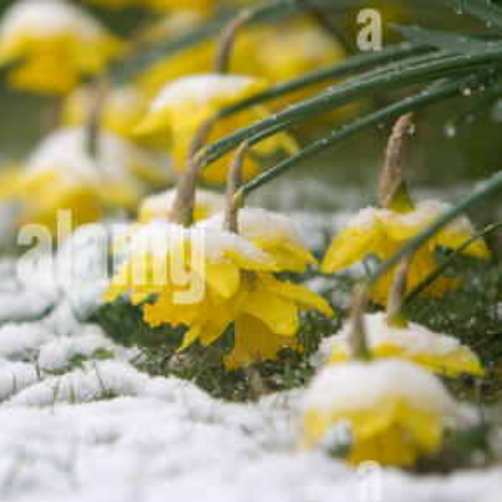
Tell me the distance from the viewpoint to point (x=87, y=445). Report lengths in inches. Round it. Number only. 25
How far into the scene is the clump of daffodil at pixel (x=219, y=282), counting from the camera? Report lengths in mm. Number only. 622
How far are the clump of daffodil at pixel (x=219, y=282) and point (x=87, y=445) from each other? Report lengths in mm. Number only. 115
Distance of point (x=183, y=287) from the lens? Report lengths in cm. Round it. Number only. 63
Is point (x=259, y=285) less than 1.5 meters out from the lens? Yes
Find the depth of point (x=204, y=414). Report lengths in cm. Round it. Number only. 66
